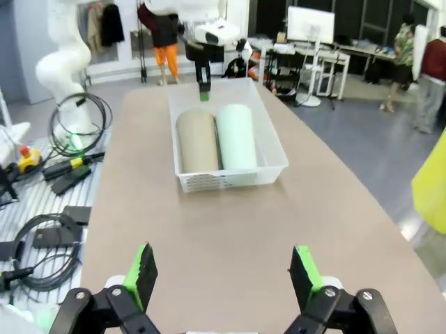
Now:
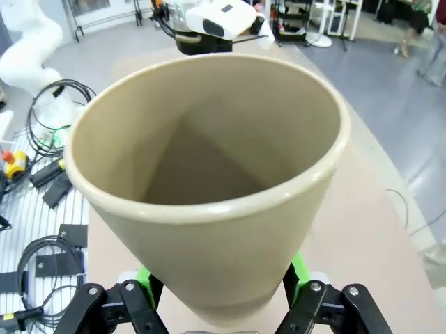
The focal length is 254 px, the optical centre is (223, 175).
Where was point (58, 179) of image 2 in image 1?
[67, 174]
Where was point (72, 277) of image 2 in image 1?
[69, 247]
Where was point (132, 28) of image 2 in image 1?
[136, 83]
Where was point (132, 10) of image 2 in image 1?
[138, 67]
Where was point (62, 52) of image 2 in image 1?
hidden
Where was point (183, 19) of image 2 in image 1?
[193, 33]
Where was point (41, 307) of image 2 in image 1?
[31, 268]
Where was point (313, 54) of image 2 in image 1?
[303, 113]
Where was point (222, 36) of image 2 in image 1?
[217, 43]
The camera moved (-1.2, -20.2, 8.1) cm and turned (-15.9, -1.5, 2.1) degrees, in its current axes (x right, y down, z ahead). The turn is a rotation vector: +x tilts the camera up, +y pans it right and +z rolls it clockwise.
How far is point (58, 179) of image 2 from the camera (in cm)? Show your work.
Same point in image 1: (67, 174)
Lens distortion: too large to triangulate
Estimated depth: about 64.9 cm
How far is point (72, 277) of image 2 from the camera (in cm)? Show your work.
Same point in image 1: (69, 247)
Lens distortion: too large to triangulate
Estimated depth: about 49.7 cm
